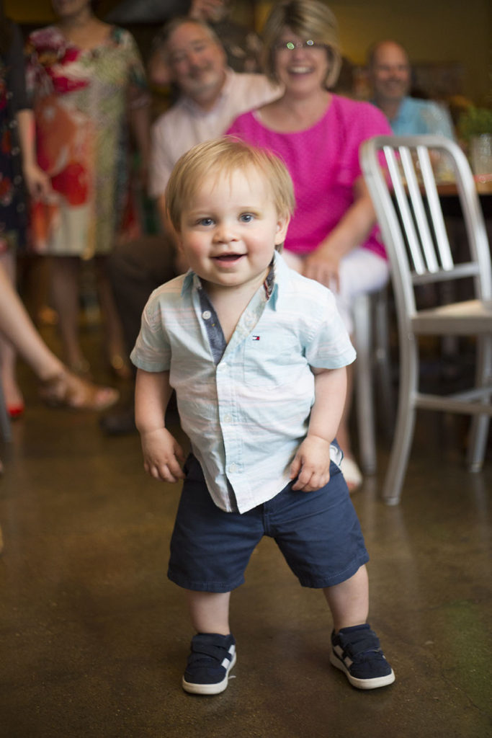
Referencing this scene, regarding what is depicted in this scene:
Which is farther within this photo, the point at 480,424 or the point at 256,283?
the point at 480,424

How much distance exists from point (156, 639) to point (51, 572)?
34 cm

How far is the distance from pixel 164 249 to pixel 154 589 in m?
1.18

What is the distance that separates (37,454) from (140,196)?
1931 millimetres

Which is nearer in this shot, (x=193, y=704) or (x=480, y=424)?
(x=193, y=704)

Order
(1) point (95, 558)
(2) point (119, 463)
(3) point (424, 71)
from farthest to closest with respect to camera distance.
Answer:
(3) point (424, 71) > (2) point (119, 463) > (1) point (95, 558)

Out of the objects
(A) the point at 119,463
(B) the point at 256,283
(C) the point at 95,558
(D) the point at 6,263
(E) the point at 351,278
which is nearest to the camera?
(B) the point at 256,283

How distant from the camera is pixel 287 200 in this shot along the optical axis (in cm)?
101

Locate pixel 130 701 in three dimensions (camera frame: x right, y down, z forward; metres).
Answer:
(-0.15, 0.44, 1.06)

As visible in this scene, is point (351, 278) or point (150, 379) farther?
point (351, 278)

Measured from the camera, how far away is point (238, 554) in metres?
1.06

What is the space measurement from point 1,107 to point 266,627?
1.62 m

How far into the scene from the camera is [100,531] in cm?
167

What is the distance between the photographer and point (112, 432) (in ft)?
8.04

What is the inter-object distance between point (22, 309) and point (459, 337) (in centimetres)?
188

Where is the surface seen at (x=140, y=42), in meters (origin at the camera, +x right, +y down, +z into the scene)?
(-0.58, -1.81, 4.44)

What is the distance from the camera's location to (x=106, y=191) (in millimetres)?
2965

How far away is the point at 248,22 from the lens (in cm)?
665

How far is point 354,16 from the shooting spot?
707 cm

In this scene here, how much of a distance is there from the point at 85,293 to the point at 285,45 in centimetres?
402

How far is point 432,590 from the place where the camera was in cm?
132

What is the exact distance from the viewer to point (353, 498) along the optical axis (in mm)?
1770

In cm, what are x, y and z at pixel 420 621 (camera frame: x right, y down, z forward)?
(27, 38, 122)
